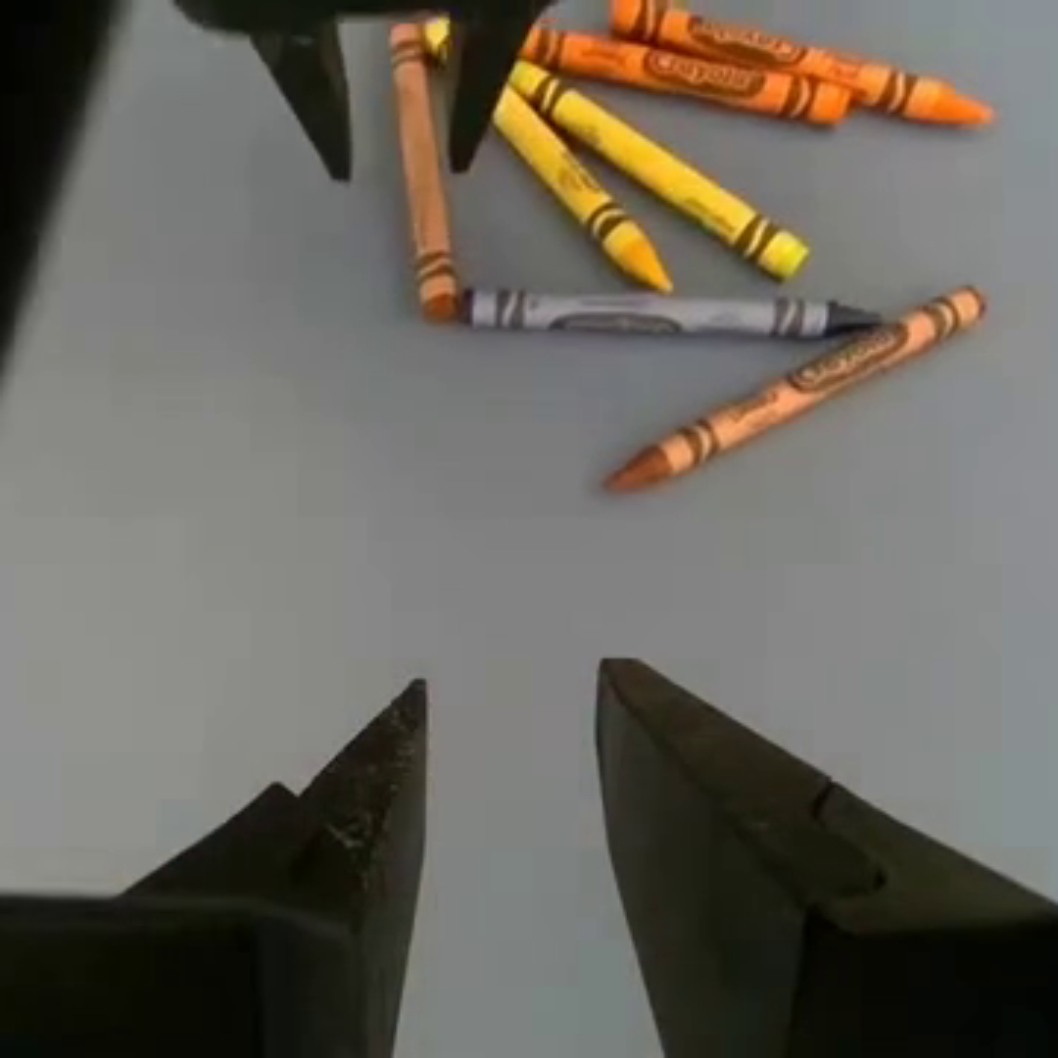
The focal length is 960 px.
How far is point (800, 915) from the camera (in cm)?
5.9
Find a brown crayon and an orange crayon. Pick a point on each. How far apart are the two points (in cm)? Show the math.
Brown crayon: at (950, 312), depth ≈ 20.1 cm
Orange crayon: at (915, 98), depth ≈ 21.7 cm
Gap across the image ≈ 5.3 cm
Depth gap = 21.7 − 20.1 = 1.6 cm
Distance = √(gap across the image² + depth gap²) = √(5.3² + 1.6²) = 5.5 cm
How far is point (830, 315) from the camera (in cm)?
20.5
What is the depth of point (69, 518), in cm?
20.9
